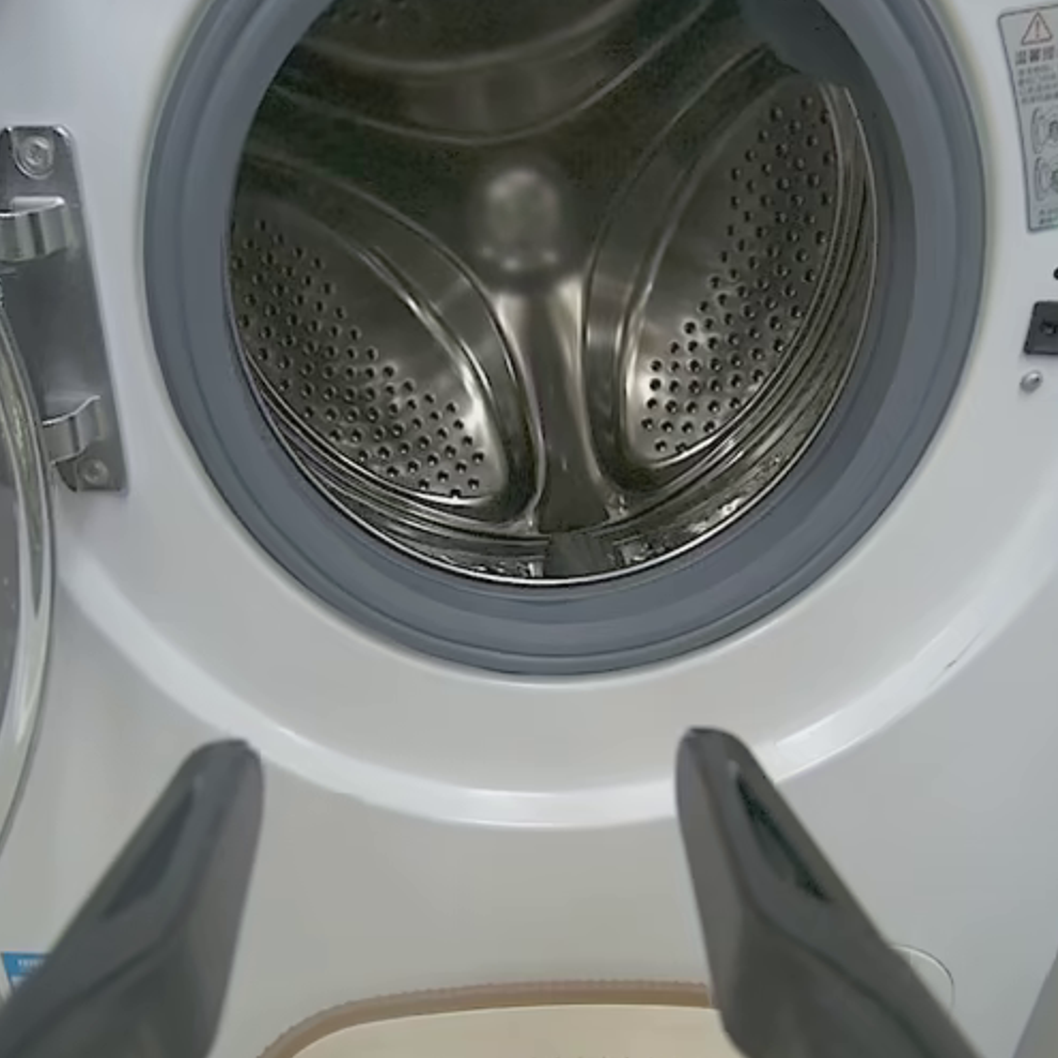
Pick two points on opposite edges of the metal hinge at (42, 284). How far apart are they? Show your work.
Real size ≈ 13.5 cm
Edges: (15, 126), (78, 490)
Apparent size = √((78 - 15)² + (490 - 126)²) = 369 px
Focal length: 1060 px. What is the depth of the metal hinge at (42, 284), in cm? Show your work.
Distance = focal length · real size / apparent size = 1060 · 13.5 / 369 = 38.8 cm
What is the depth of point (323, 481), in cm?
44.5
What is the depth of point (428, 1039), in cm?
50.6
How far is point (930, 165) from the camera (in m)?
0.382
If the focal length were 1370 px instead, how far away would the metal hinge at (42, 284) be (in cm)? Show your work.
Distance = focal length · real size / apparent size = 1370 · 13.5 / 369 = 50.1 cm
